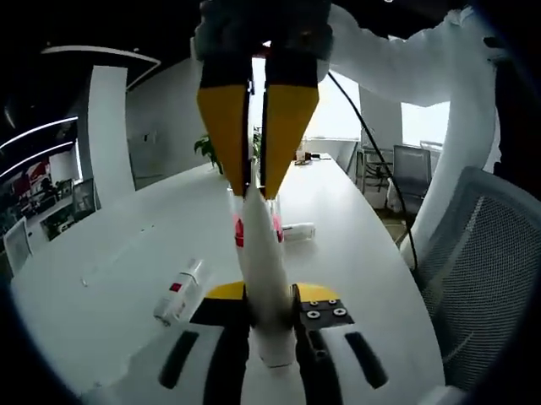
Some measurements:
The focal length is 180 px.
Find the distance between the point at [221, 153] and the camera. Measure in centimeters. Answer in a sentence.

Seen from the camera, the point at [221, 153] lies at a depth of 6.6 centimeters.

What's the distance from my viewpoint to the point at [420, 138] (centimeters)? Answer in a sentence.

In camera coordinates, the point at [420, 138] has a depth of 186.1 centimeters.

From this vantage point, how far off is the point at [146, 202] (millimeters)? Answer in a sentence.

The distance from the camera to the point at [146, 202] is 617 millimeters.

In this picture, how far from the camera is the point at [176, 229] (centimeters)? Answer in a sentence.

The estimated depth of the point at [176, 229] from the camera is 40.5 centimeters.

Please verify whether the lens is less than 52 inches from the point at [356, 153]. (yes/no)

no

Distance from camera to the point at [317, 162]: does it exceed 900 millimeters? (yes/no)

yes

